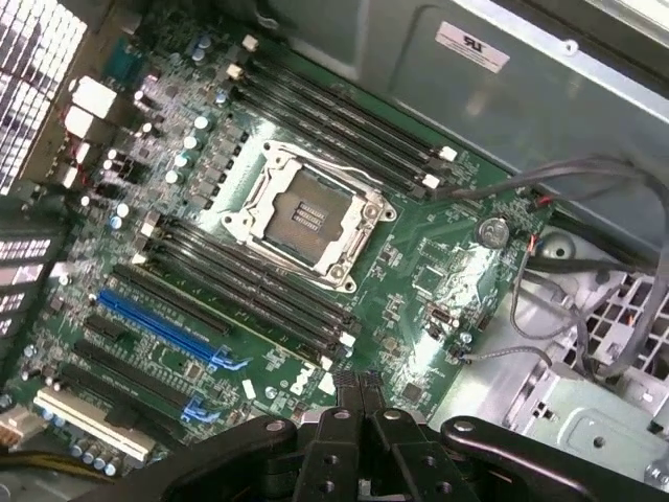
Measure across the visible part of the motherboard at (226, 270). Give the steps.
Real size ~ 28.4 cm
Opposite edges: (77, 202), (454, 376)
Apparent size = sqrt((454 - 77)**2 + (376 - 202)**2) = 415 px
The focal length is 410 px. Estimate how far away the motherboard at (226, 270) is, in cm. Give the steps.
Depth = focal length * real size / apparent size = 410 * 28.4 / 415 = 28.1 cm
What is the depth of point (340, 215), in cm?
28.0
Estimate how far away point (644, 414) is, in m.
0.207
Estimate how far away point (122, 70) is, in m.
0.275
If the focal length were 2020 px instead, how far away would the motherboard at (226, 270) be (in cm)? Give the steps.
Depth = focal length * real size / apparent size = 2020 * 28.4 / 415 = 138.2 cm
